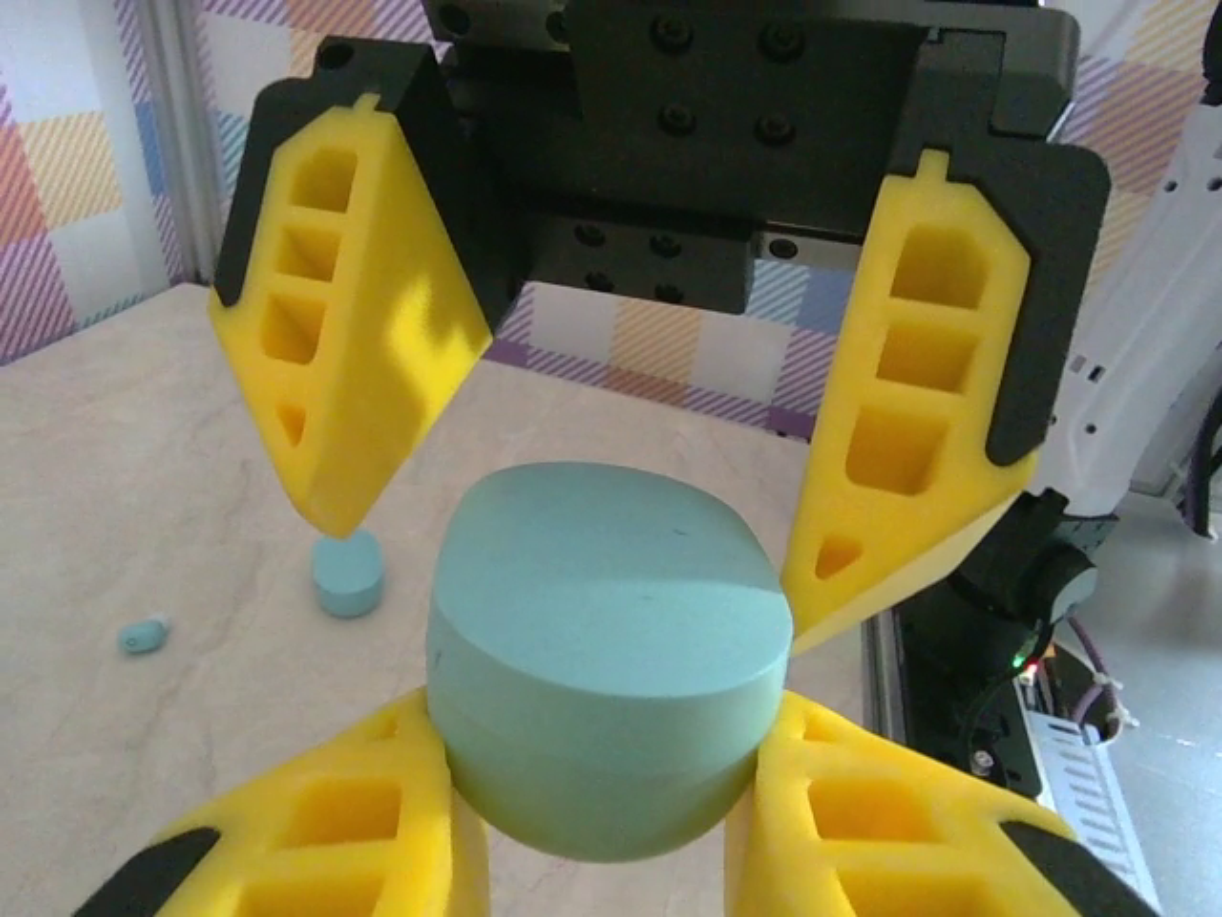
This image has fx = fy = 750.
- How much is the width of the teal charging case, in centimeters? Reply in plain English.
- 3.4cm
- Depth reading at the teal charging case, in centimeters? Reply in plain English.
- I'd say 6.7cm.
